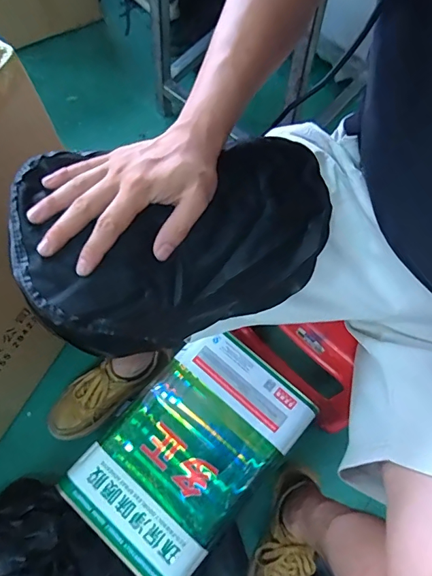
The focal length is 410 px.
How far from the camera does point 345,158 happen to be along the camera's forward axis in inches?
17.91

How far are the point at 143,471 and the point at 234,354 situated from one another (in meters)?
0.224

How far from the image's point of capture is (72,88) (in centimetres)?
112.2

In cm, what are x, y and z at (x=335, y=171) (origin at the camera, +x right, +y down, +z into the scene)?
(13.5, -13.0, 47.6)

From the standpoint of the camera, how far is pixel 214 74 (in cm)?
40.3

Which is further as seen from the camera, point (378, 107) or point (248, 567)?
point (248, 567)

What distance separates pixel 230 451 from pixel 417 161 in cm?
46.8

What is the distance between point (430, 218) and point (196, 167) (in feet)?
0.673

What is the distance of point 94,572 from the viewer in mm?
648

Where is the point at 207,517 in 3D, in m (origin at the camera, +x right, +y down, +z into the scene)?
(-0.013, 0.329, 0.576)

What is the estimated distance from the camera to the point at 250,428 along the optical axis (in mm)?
626

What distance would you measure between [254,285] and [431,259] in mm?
165

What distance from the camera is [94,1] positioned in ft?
3.888

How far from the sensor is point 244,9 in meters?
0.398

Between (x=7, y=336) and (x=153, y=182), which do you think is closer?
(x=153, y=182)

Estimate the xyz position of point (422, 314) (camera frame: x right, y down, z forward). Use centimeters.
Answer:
(22.9, 2.9, 45.7)

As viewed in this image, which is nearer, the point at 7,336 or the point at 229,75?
the point at 229,75

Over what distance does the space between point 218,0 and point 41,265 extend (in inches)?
41.60

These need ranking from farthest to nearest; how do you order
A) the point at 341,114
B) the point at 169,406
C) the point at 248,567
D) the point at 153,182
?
the point at 341,114 → the point at 248,567 → the point at 169,406 → the point at 153,182

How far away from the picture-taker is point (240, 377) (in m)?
0.656

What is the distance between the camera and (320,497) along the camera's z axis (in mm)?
645

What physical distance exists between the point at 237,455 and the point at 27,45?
46.60 inches

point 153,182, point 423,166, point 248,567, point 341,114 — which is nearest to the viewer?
point 423,166
